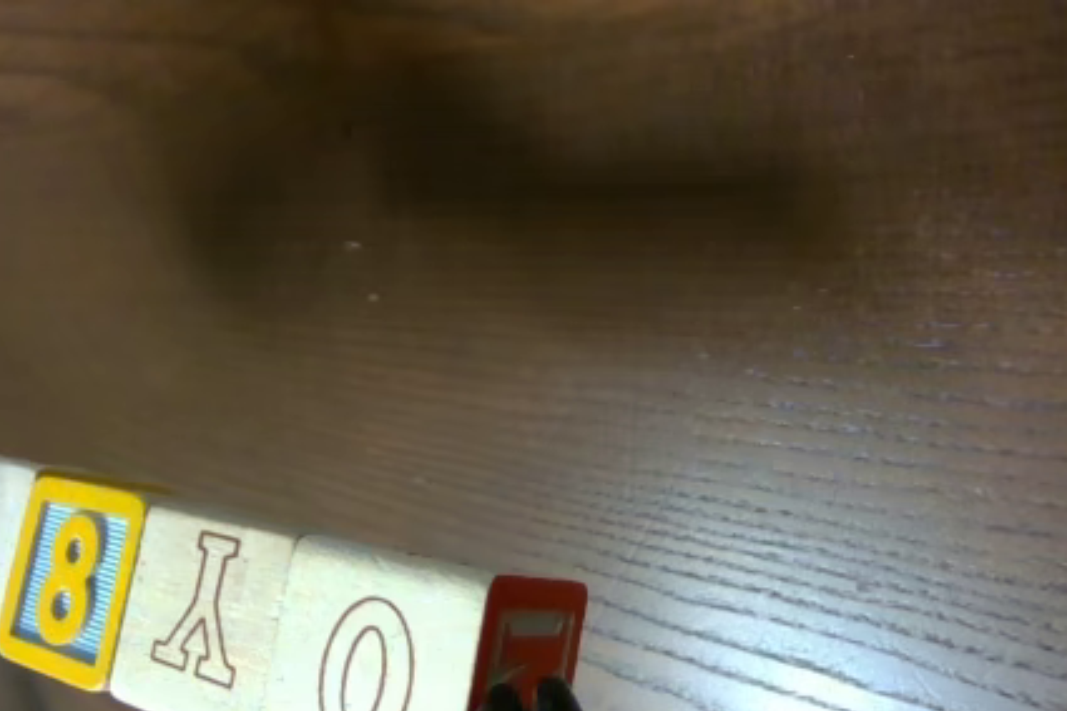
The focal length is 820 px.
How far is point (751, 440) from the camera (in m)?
0.193
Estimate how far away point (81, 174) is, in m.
0.326
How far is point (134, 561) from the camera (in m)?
0.128
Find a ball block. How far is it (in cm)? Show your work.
Location: (69, 586)
Edges: (47, 675), (91, 484)
Span in the image = √((91 - 47)² + (675 - 484)²) = 196 px
True span ≈ 3.2 cm
Distance = focal length · true span / span in the image = 820 · 3.2 / 196 = 13.4 cm
